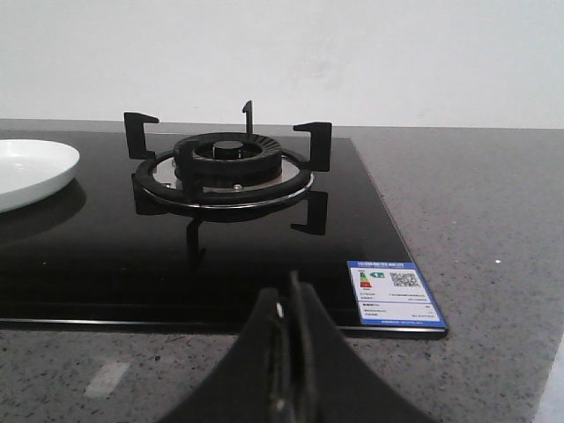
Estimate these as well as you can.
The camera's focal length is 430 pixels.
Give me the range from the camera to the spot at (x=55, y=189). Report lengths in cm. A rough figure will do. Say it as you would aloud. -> Forty centimetres.
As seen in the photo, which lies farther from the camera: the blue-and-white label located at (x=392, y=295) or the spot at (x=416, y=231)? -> The spot at (x=416, y=231).
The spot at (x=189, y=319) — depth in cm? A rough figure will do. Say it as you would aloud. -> Twenty-three centimetres.
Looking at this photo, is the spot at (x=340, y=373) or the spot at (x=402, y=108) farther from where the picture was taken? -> The spot at (x=402, y=108).
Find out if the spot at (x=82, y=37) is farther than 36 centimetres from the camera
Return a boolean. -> True
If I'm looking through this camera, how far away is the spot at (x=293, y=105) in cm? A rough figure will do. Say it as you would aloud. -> Seventy centimetres.
